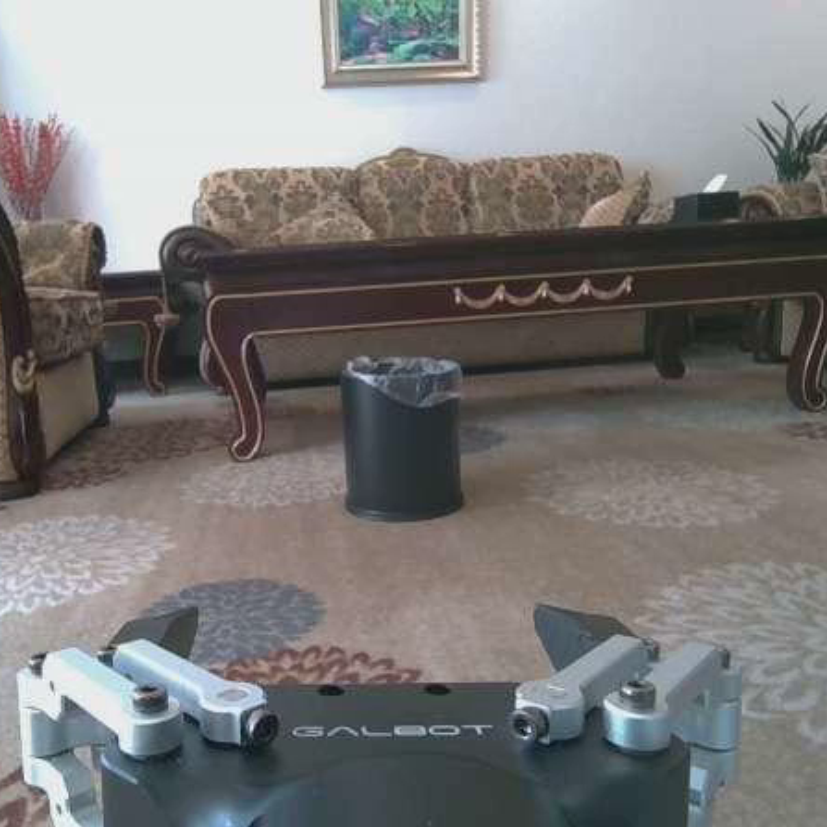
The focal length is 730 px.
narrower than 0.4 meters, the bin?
yes

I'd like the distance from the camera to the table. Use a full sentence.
Along the camera's viewing axis, the table is 1.80 meters out.

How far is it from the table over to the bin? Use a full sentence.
A string stretched from the table to the bin would measure 0.77 meters.

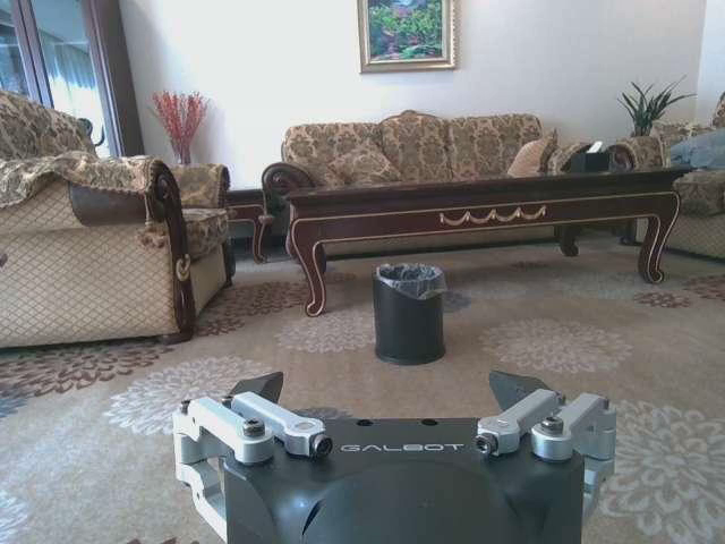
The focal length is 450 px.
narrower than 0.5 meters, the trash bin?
yes

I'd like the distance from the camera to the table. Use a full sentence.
Along the camera's viewing axis, the table is 1.85 meters out.

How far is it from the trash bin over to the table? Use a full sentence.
A string stretched from the trash bin to the table would measure 0.76 meters.

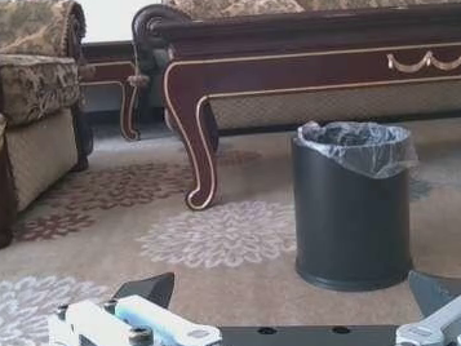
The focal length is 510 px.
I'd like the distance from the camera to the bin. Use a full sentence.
Along the camera's viewing axis, the bin is 0.87 meters out.

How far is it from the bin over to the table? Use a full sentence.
A string stretched from the bin to the table would measure 0.69 meters.

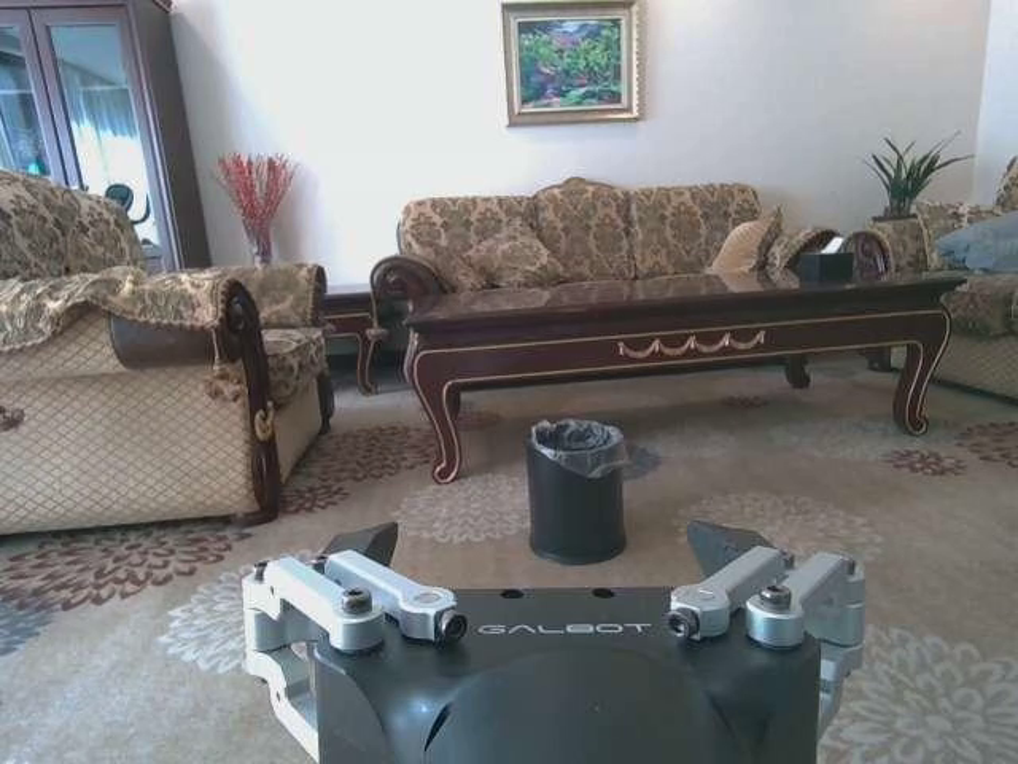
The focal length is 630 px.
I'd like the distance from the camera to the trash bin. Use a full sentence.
Along the camera's viewing axis, the trash bin is 1.34 meters out.

